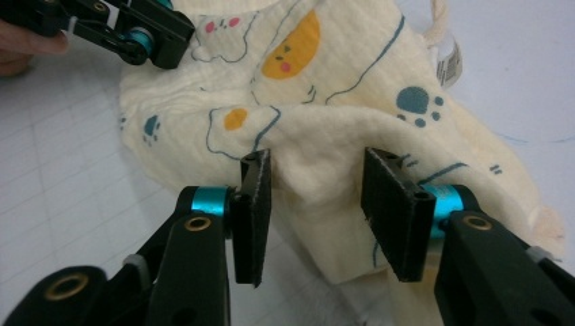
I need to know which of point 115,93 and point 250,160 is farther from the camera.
point 115,93
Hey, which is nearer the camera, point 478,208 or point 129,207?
point 478,208
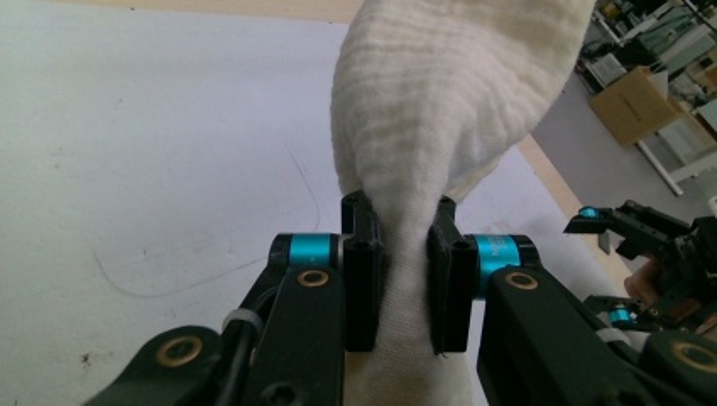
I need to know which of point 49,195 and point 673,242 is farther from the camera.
point 673,242
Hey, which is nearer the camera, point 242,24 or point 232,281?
point 232,281
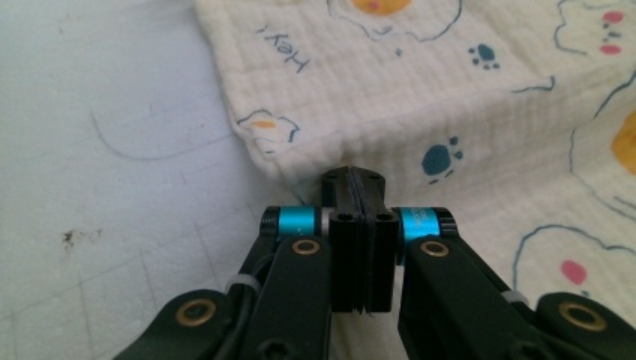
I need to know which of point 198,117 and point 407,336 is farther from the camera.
point 198,117
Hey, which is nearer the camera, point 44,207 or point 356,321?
point 356,321
